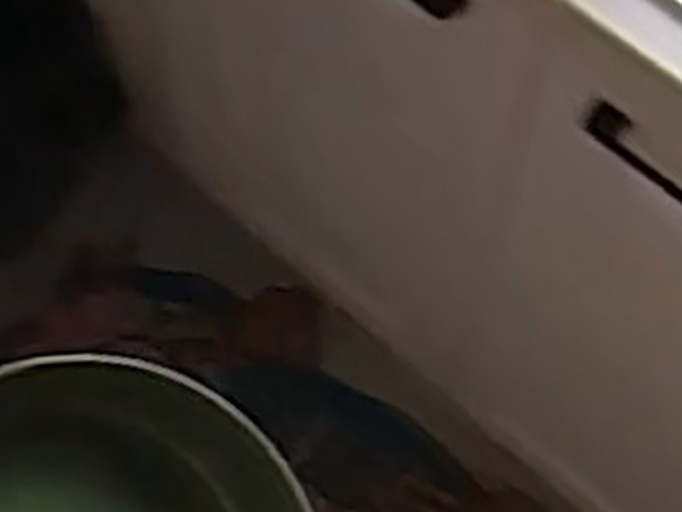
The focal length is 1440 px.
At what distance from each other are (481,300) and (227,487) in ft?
2.429

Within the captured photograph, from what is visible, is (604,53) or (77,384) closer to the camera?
(77,384)

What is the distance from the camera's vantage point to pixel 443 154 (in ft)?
3.616

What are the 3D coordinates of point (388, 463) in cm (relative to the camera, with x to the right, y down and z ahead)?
(5.0, 21.8, 150.8)

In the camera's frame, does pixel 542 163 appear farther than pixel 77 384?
Yes

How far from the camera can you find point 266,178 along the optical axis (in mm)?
1428

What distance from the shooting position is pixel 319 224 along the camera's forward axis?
1408 mm

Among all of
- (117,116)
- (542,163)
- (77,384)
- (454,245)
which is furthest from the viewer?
(117,116)

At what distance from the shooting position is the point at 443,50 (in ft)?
3.208

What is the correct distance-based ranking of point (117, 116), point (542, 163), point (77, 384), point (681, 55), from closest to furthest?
point (77, 384) < point (681, 55) < point (542, 163) < point (117, 116)

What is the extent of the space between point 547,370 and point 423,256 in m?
0.146

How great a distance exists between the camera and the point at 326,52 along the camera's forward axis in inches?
44.83

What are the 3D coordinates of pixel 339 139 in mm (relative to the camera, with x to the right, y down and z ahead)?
(-2, -99, 1245)

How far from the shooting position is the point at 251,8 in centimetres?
120.1

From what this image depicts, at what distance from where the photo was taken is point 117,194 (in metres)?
1.546

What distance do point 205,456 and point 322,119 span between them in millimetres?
762

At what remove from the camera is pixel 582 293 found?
109.6cm

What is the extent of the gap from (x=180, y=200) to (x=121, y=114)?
0.111 m

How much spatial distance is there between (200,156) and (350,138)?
297mm

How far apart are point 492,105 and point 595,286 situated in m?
0.166

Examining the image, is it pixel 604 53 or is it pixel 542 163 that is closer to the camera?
pixel 604 53

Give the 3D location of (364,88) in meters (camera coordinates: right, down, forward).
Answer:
(0.017, -0.128, 1.129)

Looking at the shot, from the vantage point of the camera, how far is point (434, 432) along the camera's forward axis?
1.506m
